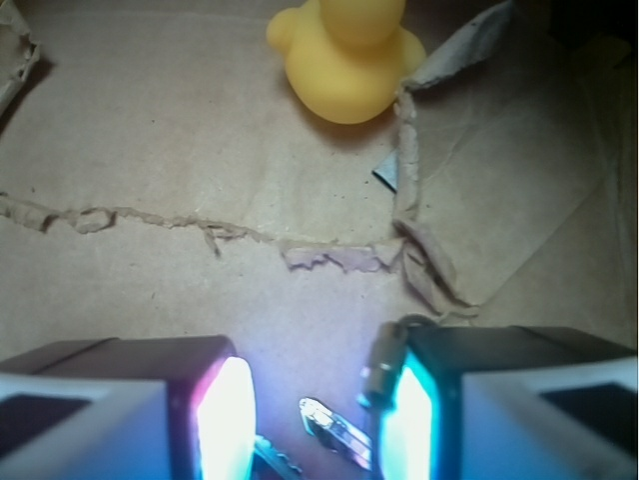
| yellow rubber duck in view | Yes. |
| real distance point (571,203) to point (275,22) | 8cm. |
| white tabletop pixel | White tabletop not visible. |
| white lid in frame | No. |
